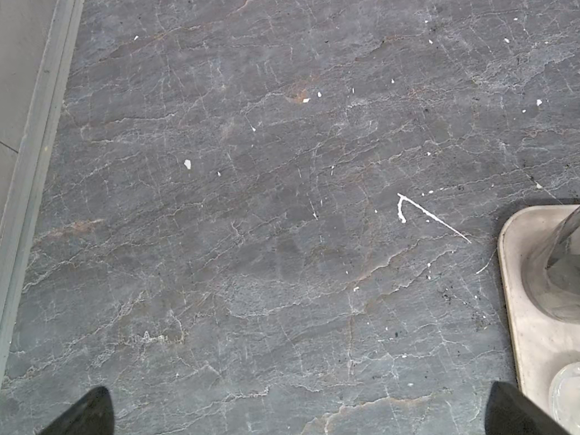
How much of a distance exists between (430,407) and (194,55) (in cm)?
38.1

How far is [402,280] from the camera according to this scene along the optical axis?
1.009ft

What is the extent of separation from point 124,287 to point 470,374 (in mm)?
292

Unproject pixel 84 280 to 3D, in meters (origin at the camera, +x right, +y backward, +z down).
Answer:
(-0.185, -0.349, 0.052)

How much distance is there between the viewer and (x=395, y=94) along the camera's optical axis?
1.164 feet

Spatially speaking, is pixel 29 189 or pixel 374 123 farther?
pixel 29 189

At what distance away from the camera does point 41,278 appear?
356 millimetres

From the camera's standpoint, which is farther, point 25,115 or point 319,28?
point 25,115

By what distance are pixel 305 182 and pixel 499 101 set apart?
19.4 cm

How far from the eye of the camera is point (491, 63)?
35.0 centimetres

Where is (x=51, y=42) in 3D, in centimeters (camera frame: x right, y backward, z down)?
(-30.8, -48.4, -21.3)

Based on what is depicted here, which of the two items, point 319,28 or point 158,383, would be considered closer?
point 158,383

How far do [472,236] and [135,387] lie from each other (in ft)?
0.983

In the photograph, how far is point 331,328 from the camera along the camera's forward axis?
12.02 inches

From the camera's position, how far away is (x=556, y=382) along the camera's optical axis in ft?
0.882

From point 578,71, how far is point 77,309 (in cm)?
49.9

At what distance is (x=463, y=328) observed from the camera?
29.2 cm

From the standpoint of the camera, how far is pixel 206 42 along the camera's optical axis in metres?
0.406

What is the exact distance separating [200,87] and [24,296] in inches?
9.70

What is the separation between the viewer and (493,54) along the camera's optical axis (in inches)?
13.86

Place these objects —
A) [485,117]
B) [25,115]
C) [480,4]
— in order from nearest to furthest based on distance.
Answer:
1. [485,117]
2. [480,4]
3. [25,115]

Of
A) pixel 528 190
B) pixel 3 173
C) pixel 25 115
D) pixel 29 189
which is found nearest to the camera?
pixel 528 190

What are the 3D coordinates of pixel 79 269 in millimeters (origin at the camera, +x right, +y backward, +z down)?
(-191, -352, 43)
